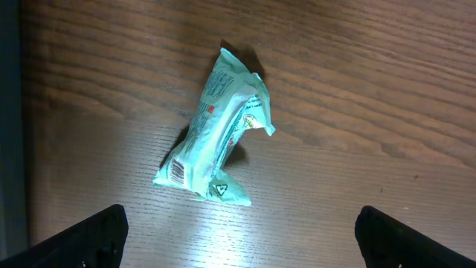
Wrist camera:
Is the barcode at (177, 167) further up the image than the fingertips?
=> yes
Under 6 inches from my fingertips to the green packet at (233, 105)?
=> yes
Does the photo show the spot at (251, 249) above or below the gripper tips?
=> below
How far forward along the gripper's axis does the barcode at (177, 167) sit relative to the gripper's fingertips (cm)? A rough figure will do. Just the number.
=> 8
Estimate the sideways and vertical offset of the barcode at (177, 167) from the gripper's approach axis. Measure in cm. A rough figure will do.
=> 5 to the left, 3 down
